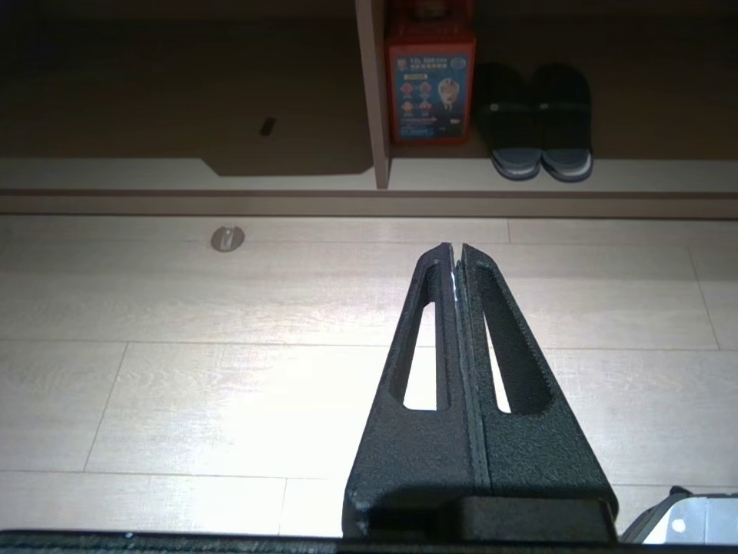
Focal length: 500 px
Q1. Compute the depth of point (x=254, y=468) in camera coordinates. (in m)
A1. about 0.702 meters

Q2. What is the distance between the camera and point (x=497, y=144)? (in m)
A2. about 0.842 meters

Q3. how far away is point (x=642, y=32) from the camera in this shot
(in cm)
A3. about 100.6 centimeters

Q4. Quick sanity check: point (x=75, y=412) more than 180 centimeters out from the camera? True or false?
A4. false

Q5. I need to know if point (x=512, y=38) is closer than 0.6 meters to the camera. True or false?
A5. false

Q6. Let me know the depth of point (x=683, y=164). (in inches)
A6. about 32.4 inches

